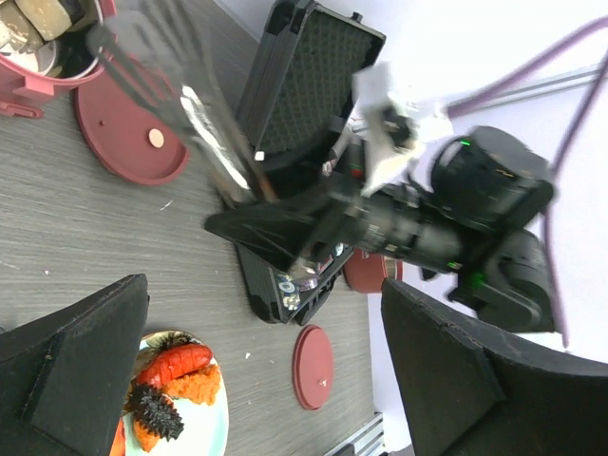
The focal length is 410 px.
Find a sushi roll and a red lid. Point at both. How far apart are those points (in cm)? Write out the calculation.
Sushi roll: at (47, 21), depth ~ 34.1 cm
Red lid: at (313, 358), depth ~ 71.3 cm
Difference across the image ~ 47.7 cm
Depth difference = 71.3 - 34.1 = 37.2 cm
Straight-line distance = sqrt(difference across the image**2 + depth difference**2) = sqrt(47.7**2 + 37.2**2) = 60.5 cm
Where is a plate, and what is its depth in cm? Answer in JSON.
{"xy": [203, 432], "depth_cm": 46.0}
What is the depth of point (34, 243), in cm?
34.1
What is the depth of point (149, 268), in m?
0.442
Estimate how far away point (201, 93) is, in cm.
26.9
